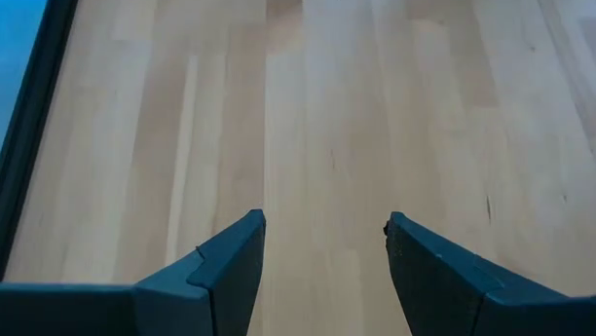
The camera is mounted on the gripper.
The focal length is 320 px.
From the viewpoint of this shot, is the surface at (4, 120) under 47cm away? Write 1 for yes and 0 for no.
1

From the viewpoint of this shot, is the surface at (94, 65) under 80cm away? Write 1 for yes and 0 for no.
1

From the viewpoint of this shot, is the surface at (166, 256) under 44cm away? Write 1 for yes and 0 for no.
1

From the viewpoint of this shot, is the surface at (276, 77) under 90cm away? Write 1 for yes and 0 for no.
1

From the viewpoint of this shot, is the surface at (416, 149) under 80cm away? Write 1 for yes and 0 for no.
1

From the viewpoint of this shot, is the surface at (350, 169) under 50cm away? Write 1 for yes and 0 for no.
1

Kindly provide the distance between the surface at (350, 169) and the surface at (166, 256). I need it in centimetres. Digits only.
20.5

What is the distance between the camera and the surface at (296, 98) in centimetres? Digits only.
37.3

